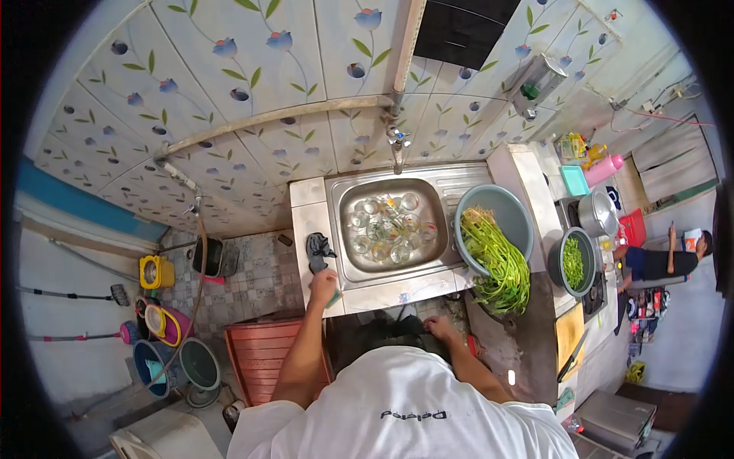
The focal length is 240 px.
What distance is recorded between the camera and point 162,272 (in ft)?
3.712

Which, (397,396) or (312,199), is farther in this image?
(312,199)

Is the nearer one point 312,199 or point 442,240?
point 312,199

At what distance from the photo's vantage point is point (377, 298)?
2.495 ft

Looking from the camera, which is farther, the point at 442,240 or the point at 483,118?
the point at 442,240

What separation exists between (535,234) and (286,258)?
4.466ft

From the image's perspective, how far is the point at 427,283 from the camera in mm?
777

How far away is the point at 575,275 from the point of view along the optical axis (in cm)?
59.4

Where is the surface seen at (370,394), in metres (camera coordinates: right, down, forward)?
(-0.004, 0.209, 0.265)

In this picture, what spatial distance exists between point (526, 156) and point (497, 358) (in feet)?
3.387

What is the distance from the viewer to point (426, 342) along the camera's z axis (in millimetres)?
581

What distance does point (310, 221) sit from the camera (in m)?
0.809

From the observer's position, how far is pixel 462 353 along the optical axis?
0.485 m

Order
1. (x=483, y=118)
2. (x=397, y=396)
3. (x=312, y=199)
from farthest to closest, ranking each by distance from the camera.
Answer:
(x=312, y=199), (x=483, y=118), (x=397, y=396)

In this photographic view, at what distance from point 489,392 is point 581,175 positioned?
1.508 meters

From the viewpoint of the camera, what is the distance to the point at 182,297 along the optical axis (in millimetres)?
1327

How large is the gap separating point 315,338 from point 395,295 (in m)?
0.356

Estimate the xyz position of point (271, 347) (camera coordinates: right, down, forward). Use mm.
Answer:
(-403, 428, 793)

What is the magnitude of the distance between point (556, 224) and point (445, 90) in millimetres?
631

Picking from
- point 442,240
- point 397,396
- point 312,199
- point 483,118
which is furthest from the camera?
point 442,240

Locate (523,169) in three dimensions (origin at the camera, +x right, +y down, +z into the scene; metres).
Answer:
(0.547, -0.251, 0.703)

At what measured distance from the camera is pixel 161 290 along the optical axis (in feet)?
4.315

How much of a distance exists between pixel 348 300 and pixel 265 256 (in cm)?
92.1
